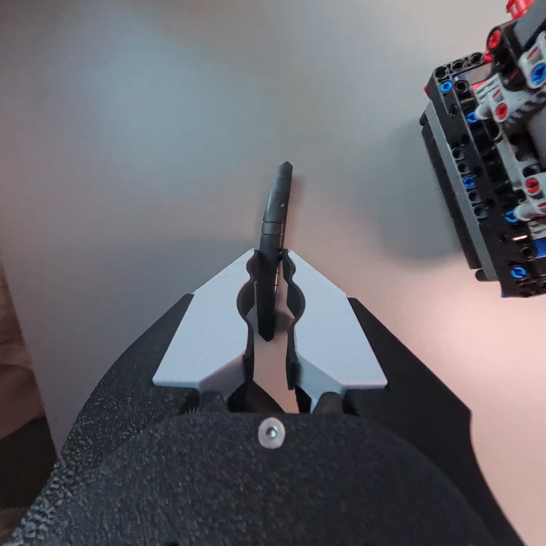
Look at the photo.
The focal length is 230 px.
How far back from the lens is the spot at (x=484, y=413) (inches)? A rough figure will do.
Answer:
6
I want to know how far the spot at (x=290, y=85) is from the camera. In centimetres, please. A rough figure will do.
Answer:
15
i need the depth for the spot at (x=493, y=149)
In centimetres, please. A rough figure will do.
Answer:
10
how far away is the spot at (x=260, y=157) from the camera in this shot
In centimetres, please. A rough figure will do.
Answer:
15
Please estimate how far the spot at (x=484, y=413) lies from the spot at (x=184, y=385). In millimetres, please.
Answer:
196
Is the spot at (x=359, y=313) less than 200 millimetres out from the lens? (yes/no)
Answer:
Yes
